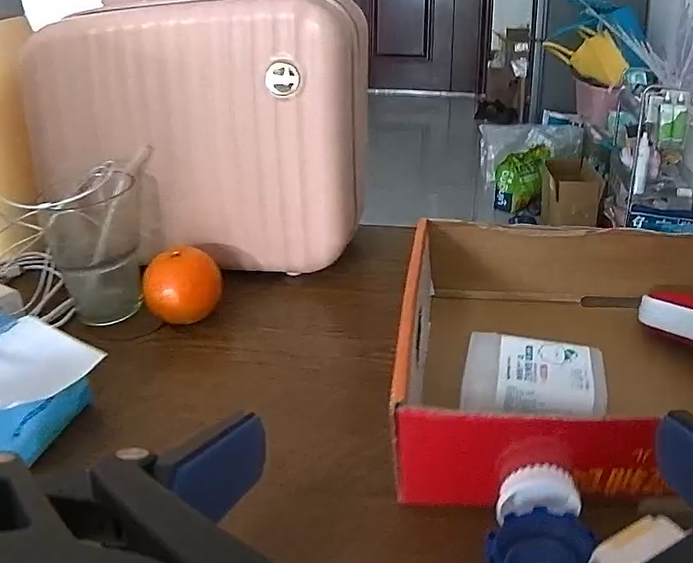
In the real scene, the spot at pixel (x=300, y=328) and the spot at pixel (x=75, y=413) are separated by 0.187 metres, point to point.
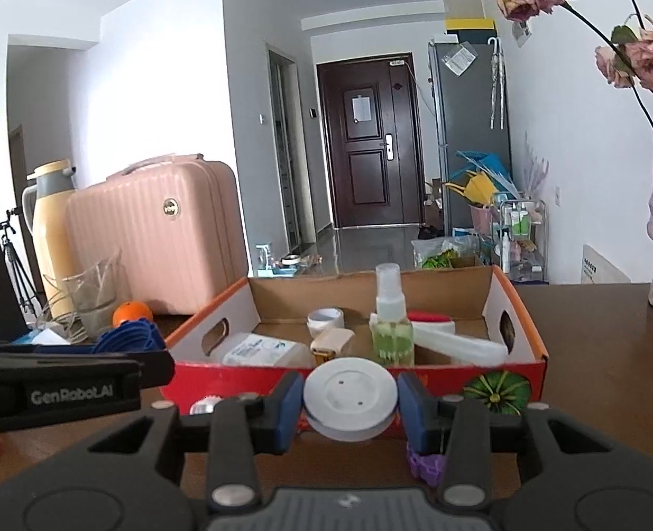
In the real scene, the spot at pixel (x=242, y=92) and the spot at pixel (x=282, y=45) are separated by 1.211 metres, point to point.
